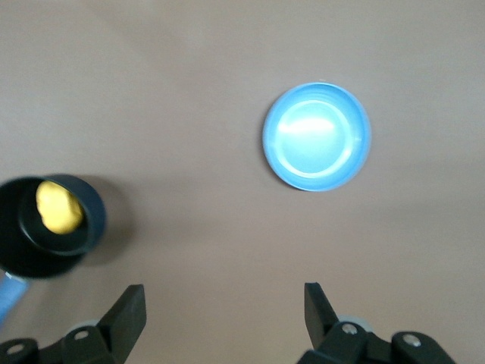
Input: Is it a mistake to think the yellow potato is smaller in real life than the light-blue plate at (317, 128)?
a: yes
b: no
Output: b
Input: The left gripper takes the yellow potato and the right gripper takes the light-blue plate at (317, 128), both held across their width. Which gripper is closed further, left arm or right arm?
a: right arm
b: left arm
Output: b
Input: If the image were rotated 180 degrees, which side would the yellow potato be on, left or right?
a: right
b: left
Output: a
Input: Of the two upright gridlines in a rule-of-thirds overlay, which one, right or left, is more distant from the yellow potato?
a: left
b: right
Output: b
